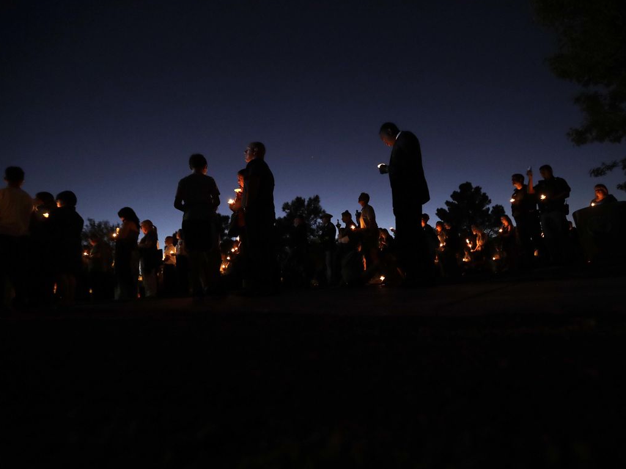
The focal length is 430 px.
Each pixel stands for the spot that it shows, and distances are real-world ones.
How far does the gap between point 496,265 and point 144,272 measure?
1005cm

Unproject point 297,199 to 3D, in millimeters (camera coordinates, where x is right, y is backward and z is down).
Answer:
(-2034, -57269, -4568)

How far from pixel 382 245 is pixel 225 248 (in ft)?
21.9

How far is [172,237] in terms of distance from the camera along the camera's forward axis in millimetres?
12481

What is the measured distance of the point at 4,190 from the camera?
18.5ft

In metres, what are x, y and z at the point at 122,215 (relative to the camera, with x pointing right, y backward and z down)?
(-3.53, -8.20, -0.35)

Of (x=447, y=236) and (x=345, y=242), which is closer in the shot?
(x=345, y=242)

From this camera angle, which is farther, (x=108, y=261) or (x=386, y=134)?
(x=108, y=261)

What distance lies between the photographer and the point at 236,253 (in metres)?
14.0

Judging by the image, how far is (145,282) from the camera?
10.4 m

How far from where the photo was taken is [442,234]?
13443 millimetres

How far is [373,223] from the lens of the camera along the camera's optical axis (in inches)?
325

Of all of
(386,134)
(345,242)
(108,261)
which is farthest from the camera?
(108,261)

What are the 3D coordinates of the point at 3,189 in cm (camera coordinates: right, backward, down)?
(-390, -565, -57)

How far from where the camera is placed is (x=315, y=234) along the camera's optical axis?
2119 inches

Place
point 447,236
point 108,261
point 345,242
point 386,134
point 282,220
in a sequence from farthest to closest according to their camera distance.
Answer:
point 282,220
point 447,236
point 108,261
point 345,242
point 386,134

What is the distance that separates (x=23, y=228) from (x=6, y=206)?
1.08ft

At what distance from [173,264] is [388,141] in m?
8.36

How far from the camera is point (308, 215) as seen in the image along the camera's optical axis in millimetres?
56147

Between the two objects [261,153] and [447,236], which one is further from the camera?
[447,236]

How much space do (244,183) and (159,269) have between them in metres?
8.19

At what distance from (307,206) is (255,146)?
50705 mm

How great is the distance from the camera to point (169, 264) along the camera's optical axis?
1214 centimetres
